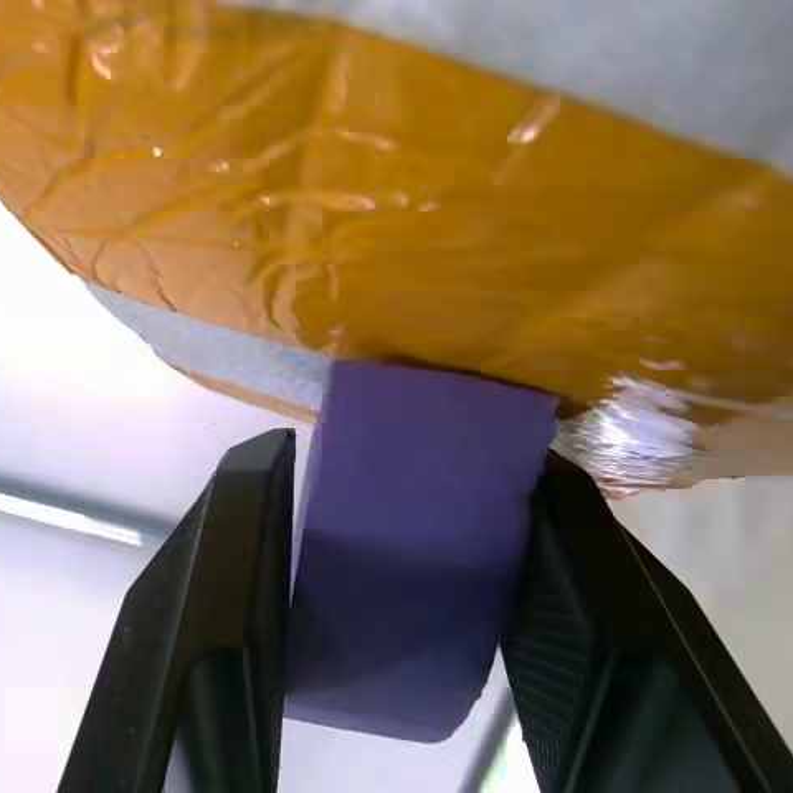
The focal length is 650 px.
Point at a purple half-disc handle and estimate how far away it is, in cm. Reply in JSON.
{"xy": [427, 458], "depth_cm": 7.3}
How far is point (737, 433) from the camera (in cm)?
7.2
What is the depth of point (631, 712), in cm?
6.1
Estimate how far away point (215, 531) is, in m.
0.070
